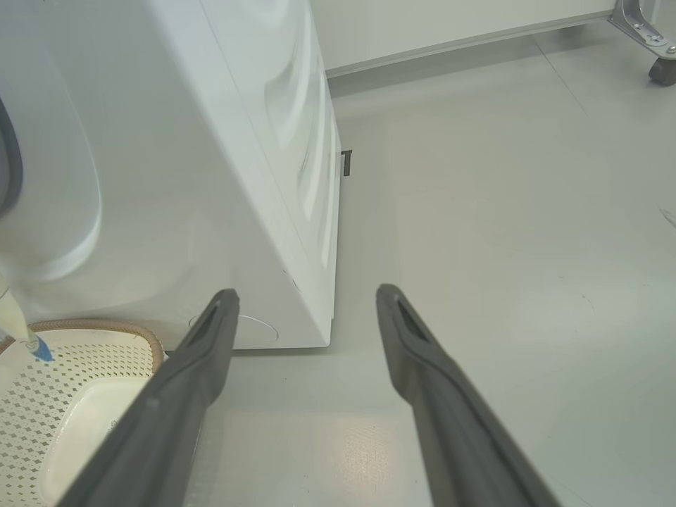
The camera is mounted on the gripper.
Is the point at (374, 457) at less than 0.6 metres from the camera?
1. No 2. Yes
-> 2. Yes
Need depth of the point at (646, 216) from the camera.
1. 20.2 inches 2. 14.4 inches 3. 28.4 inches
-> 1. 20.2 inches
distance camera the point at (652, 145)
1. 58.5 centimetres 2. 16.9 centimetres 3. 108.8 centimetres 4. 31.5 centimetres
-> 1. 58.5 centimetres
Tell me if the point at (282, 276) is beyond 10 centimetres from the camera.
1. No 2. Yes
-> 2. Yes
